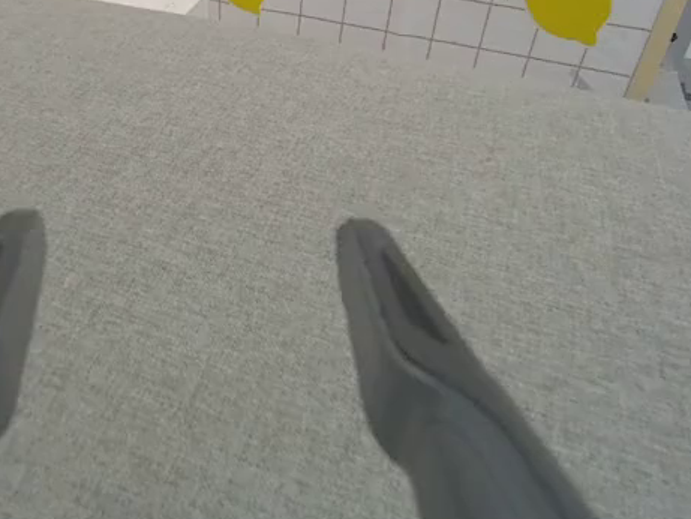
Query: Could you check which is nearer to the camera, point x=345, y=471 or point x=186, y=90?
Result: point x=345, y=471
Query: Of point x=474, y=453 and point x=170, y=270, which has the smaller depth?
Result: point x=474, y=453
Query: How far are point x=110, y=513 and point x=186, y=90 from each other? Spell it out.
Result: six inches
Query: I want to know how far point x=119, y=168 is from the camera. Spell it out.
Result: eight inches
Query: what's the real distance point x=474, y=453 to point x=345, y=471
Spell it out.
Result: three inches
